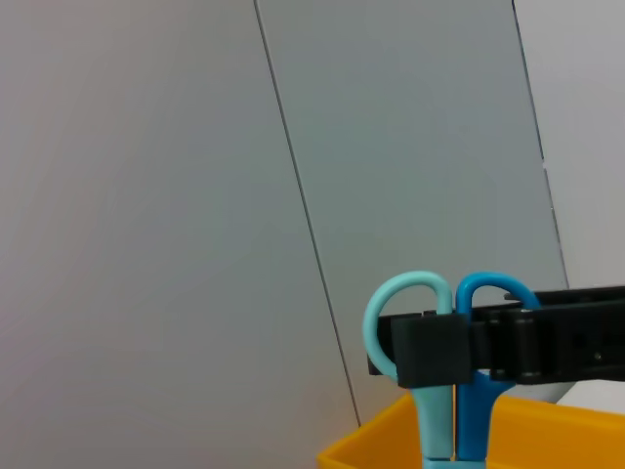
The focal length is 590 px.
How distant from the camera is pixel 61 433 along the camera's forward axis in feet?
1.13

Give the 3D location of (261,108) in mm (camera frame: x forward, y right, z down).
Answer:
(455, -34, -98)

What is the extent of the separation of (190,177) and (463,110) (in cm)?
35.2

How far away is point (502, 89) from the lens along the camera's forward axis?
702 mm

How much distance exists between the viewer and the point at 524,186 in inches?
28.53

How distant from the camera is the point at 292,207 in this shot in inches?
18.50

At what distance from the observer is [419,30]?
597 millimetres

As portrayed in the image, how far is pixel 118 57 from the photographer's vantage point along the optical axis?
0.38 meters

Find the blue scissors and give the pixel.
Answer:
[475,415]

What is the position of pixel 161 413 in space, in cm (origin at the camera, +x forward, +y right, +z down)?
(38.6, -9.3, 11.4)

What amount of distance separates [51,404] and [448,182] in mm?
428

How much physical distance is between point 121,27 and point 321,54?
178mm

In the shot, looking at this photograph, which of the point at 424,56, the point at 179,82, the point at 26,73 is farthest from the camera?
the point at 424,56

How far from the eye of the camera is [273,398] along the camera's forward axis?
447 millimetres

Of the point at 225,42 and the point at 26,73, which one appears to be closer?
the point at 26,73

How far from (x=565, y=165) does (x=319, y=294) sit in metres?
0.43

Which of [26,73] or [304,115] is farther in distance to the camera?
[304,115]

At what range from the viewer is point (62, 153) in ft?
1.16
